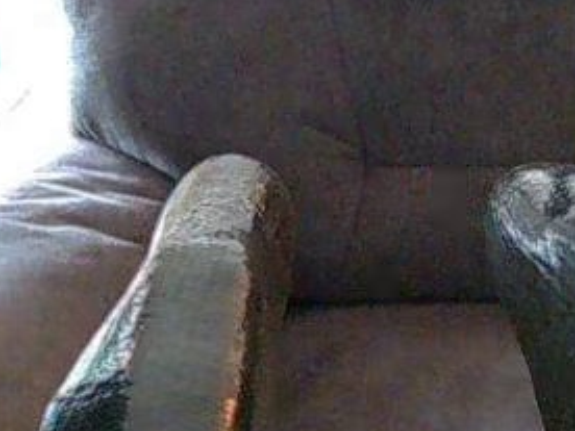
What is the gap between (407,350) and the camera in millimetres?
680

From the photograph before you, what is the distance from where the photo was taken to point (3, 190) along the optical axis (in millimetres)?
725

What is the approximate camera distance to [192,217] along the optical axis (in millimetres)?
78

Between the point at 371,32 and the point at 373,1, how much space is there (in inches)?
1.06

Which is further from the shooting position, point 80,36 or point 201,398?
point 80,36

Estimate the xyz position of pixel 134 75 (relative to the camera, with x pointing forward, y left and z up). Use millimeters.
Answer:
(744, 136, 124)

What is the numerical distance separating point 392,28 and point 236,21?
135 mm

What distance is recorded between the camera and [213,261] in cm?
7.1

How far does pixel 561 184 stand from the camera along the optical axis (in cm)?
8.6

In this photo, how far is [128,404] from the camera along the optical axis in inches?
2.33

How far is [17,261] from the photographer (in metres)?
0.61

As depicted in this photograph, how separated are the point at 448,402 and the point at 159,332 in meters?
0.58

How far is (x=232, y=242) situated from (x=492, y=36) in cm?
67.1

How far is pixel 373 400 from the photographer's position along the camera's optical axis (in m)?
0.63

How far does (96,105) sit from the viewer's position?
77.5 cm

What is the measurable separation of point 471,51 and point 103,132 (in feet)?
1.12

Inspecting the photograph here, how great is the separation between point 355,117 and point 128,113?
20.4 centimetres

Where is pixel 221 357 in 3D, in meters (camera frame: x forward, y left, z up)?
(0.062, 0.005, -0.010)

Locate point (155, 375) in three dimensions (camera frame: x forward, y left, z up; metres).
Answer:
(0.061, 0.009, -0.011)
